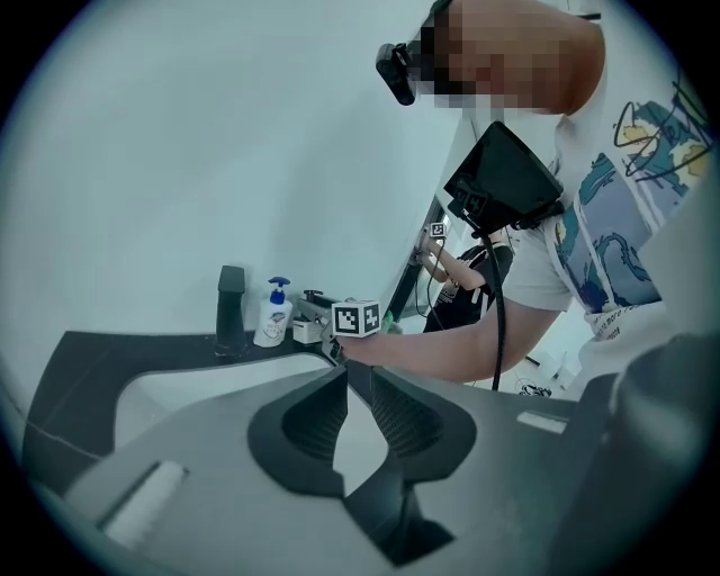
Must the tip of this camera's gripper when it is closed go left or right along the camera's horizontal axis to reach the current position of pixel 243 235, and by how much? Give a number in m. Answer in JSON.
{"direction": "left", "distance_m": 0.250}

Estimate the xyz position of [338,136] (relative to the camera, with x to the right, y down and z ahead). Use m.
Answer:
(-0.055, -0.365, 0.334)

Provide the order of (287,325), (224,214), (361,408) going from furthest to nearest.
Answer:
(287,325) → (361,408) → (224,214)

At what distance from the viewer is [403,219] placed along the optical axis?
2.121 ft

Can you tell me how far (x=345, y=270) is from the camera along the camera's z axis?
1.798 feet

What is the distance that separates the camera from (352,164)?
39.7cm

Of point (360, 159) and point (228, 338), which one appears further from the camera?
point (360, 159)

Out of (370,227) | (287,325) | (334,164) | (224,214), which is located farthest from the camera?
(370,227)

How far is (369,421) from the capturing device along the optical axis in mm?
295

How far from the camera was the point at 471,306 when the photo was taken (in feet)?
2.604

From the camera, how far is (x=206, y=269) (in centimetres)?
27.3

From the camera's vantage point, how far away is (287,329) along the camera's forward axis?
465 millimetres

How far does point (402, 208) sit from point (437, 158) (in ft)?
1.117

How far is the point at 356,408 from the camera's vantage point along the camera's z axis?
31.6 cm

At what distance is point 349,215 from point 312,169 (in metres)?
0.164

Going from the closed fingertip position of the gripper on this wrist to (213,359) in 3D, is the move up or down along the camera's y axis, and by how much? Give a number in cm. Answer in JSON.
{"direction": "down", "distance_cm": 9.9}

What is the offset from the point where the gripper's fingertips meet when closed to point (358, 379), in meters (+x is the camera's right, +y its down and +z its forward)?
(-0.014, 0.177, 0.277)

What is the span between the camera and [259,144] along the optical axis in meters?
0.242

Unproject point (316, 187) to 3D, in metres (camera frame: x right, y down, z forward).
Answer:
(-0.105, -0.236, 0.366)

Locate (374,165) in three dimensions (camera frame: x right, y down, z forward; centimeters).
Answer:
(3.9, -35.6, 44.1)

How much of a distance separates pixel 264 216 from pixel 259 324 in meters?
0.239

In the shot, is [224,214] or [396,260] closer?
[224,214]

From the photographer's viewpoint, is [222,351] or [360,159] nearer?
[222,351]

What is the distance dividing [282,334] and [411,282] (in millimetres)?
1325

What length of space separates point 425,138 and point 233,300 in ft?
2.716

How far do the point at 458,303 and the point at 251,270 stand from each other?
921mm

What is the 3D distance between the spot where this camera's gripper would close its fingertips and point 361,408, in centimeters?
29.5
